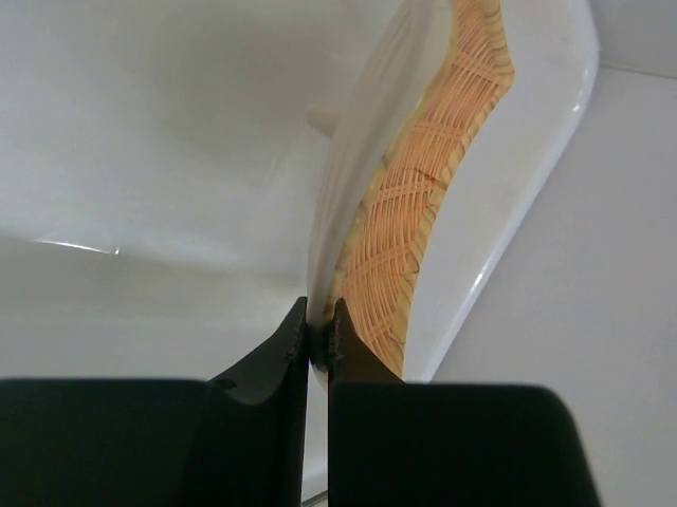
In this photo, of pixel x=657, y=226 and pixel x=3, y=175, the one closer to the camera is pixel x=3, y=175.
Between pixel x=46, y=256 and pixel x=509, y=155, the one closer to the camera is pixel x=46, y=256.
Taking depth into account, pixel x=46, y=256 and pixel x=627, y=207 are 25.0in apart.
